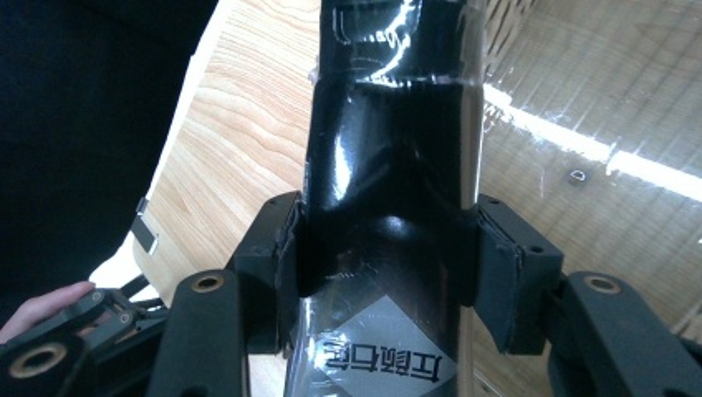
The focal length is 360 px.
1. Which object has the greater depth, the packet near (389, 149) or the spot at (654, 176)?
The more distant is the spot at (654, 176).
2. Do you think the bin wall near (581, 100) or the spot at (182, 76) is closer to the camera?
Should be the bin wall near (581, 100).
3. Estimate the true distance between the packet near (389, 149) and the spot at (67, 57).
113.5 cm
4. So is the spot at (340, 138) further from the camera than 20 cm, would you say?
no
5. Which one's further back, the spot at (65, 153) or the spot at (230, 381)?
The spot at (65, 153), by depth.
